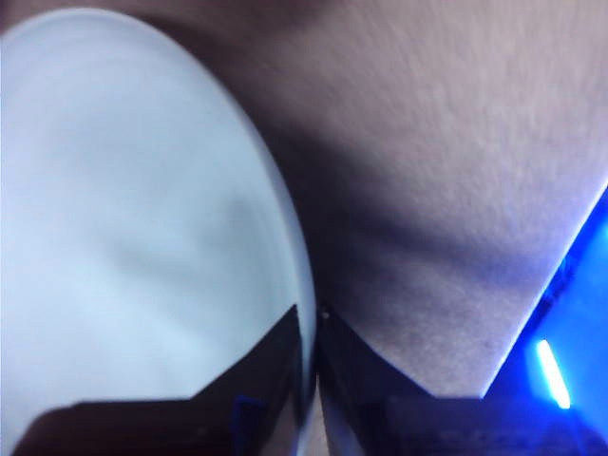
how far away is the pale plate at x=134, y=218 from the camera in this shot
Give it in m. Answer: 0.179
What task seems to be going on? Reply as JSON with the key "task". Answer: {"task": "gripping or handling a pale plate-like object"}
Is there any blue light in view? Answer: Yes, there is a bright blue glow at the lower right.
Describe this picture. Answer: A blurry close-up shows a pale, round plate-like object at the tips of dark gripper fingers, with a brownish surface behind it and a bright blue glow at the right.
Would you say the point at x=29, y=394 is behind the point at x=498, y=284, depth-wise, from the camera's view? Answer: yes
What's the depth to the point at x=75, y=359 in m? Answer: 0.193
